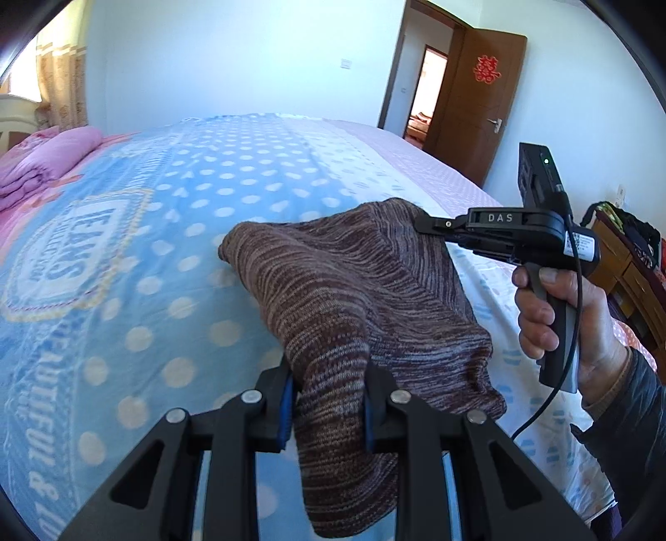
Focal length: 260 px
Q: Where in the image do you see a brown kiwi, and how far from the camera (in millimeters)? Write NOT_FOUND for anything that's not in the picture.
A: NOT_FOUND
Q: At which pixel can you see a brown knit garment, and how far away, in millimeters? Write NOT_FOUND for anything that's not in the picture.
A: x=354, y=300, 118 mm
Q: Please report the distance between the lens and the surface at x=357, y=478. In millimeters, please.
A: 74 mm.
